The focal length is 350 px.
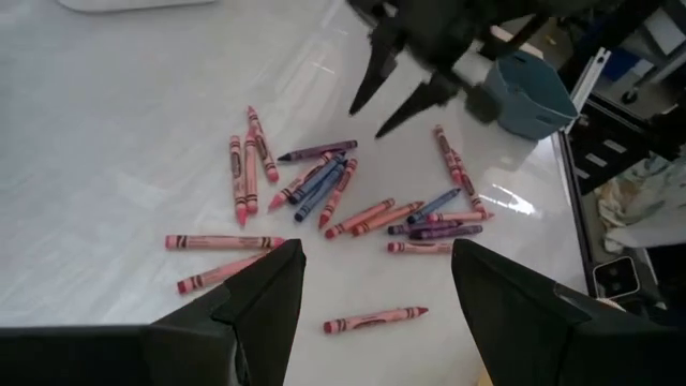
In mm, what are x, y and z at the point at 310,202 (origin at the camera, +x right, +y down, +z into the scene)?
(-33, 5, 319)

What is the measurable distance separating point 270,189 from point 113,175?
12.4 centimetres

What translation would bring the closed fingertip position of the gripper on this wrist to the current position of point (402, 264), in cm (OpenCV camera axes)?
(4.3, 4.5, 21.8)

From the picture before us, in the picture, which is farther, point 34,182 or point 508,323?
point 34,182

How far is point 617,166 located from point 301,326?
87.8 cm

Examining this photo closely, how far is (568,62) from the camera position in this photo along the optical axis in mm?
694

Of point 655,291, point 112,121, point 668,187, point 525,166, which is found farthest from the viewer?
point 668,187

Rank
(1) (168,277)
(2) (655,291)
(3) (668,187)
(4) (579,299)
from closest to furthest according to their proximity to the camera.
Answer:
(4) (579,299)
(1) (168,277)
(2) (655,291)
(3) (668,187)

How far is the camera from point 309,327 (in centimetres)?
26.1

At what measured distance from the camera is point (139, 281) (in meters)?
0.236

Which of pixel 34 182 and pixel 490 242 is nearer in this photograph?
pixel 34 182

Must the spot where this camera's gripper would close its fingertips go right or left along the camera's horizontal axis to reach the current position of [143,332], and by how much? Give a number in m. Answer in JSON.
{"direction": "left", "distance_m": 0.032}

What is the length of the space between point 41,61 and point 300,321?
1.054ft

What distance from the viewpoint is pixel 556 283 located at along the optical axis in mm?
74

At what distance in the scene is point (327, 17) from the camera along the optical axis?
552 mm

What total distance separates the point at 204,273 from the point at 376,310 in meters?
0.140

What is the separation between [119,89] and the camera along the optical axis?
319 mm

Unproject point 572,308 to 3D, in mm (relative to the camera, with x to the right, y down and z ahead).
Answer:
(41, 20, 62)

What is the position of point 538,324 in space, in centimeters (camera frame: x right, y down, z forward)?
(3.6, 2.4, 6.4)

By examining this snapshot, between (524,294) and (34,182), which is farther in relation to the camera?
(34,182)

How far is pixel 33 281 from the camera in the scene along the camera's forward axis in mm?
213

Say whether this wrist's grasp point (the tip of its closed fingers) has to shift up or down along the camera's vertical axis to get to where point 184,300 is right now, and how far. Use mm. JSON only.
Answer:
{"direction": "down", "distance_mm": 53}

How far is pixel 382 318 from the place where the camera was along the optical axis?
27.8 centimetres

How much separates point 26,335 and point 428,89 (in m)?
0.332

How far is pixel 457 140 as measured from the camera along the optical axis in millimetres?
484

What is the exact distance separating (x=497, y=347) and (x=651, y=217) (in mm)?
3172

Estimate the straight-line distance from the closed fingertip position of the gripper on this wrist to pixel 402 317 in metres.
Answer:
0.198
